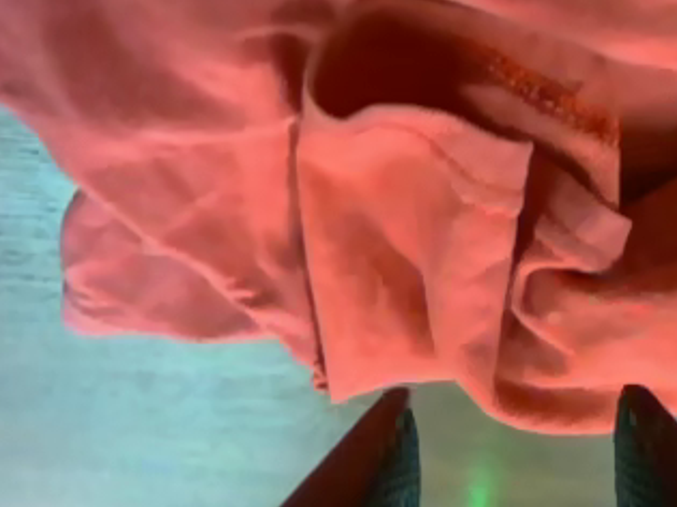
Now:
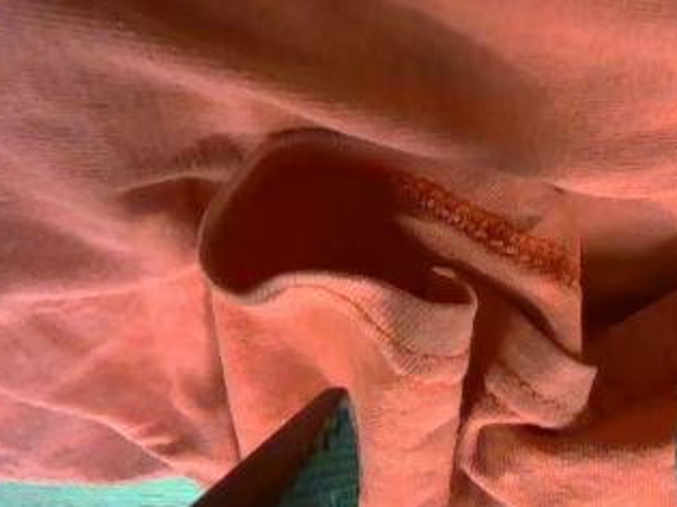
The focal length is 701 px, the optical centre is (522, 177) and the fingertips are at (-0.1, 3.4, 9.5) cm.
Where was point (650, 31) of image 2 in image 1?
out of view
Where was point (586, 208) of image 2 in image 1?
[625, 81]
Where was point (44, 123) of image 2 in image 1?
out of view
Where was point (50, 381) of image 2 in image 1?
[163, 223]
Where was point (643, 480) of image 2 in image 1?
[670, 320]
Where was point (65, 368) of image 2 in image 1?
[175, 213]
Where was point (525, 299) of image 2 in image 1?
[570, 158]
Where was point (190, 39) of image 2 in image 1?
out of view
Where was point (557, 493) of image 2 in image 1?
[595, 329]
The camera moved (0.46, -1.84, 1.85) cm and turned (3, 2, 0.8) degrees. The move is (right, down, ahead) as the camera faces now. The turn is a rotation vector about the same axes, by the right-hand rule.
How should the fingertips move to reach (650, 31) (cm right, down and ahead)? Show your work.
In image 1: out of view, so can't triangulate
Estimated depth: about 9.9 cm
Right of the camera = (x - centre x) * depth / focal length = (650 - 522) * 9.9 / 701 = 1.8 cm
Down from the camera = (y - centre y) * depth / focal length = (31 - 177) * 9.9 / 701 = -2.1 cm
From the fingertips = (right, down, depth) - fingertips = (1.8, -2.1, 9.9) - (-0.1, 3.4, 9.5) = (1.9, -5.5, 0.4) cm
Between the fingers? no
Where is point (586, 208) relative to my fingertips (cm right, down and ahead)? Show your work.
In image 1: (625, 81)
Lens distortion: small
Corrected for the turn = (625, 81) rotated by (-3, -2, -0.8) degrees = (599, 117)
Disparity in y = 117 - 208 = -91 px
Pixels from centre = 117 - 177 = -60 px
Depth = (focal length * move down - pixels from centre * move ahead) / disparity = (701 * (-1.84) - (-60) * 1.85) / (-91) = (-1289.84 - (-111)) / (-91) = -1178.84 / (-91) = 13.0 cm
Right of the camera = (x - centre x) * depth / focal length = (586 - 522) * 13.0 / 701 = 1.2 cm
Down from the camera = (y - centre y) * depth / focal length = (208 - 177) * 13.0 / 701 = 0.6 cm
From the fingertips = (right, down, depth) - fingertips = (1.2, 0.6, 13.0) - (-0.1, 3.4, 9.5) = (1.3, -2.8, 3.5) cm
Between the fingers? no
